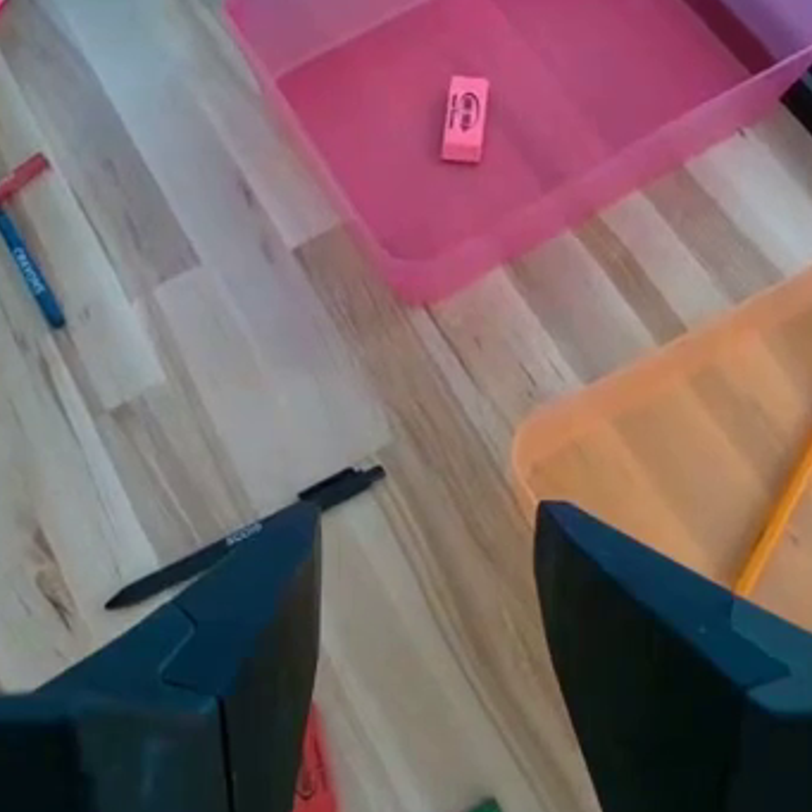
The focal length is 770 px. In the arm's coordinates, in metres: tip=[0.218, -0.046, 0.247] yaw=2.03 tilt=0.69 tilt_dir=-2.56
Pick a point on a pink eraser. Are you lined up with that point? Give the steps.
Pink eraser: at (470, 89)
Spot straight below the gripper: (440, 621)
Gap right in the image ~ 0.023 m
Gap up in the image ~ 0.284 m
Image right, in the arm's axes = (cos(yaw), sin(yaw)) = (cos(2.03), sin(2.03)) = (-0.443, 0.896)
Image up, in the arm's axes = (-sin(yaw), cos(yaw)) = (-0.896, -0.443)
Move = gap right * image right + gap up * image up = 0.023 * (-0.443, 0.896) + 0.284 * (-0.896, -0.443) = (-0.265, -0.105) m
Goal = tip + move = (0.218, -0.046) + (-0.265, -0.105) = (-0.047, -0.151) m
Length of the move = sqrt((-0.265)**2 + (-0.105)**2) = 0.285 m
Lined up (within 0.02 m)? 0.285 >= 0.02, so no
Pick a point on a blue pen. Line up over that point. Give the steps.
Blue pen: at (25, 260)
Spot straight below the gripper: (440, 621)
Gap right in the image ~ -0.220 m
Gap up in the image ~ 0.187 m
Image right, in the arm's axes = (cos(yaw), sin(yaw)) = (cos(2.03), sin(2.03)) = (-0.443, 0.896)
Image up, in the arm's axes = (-sin(yaw), cos(yaw)) = (-0.896, -0.443)
Move = gap right * image right + gap up * image up = -0.220 * (-0.443, 0.896) + 0.187 * (-0.896, -0.443) = (-0.070, -0.280) m
Goal = tip + move = (0.218, -0.046) + (-0.070, -0.280) = (0.148, -0.326) m
Length of the move = sqrt((-0.070)**2 + (-0.280)**2) = 0.289 m
Lined up before moving (within 0.02 m)? 0.289 >= 0.02, so no
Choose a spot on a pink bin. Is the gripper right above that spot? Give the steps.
Pink bin: at (639, 63)
Spot straight below the gripper: (440, 621)
Gap right in the image ~ 0.119 m
Gap up in the image ~ 0.304 m
Image right, in the arm's axes = (cos(yaw), sin(yaw)) = (cos(2.03), sin(2.03)) = (-0.443, 0.896)
Image up, in the arm's axes = (-sin(yaw), cos(yaw)) = (-0.896, -0.443)
Move = gap right * image right + gap up * image up = 0.119 * (-0.443, 0.896) + 0.304 * (-0.896, -0.443) = (-0.325, -0.028) m
Goal = tip + move = (0.218, -0.046) + (-0.325, -0.028) = (-0.107, -0.074) m
Length of the move = sqrt((-0.325)**2 + (-0.028)**2) = 0.326 m
Lined up (within 0.02 m)? 0.326 >= 0.02, so no
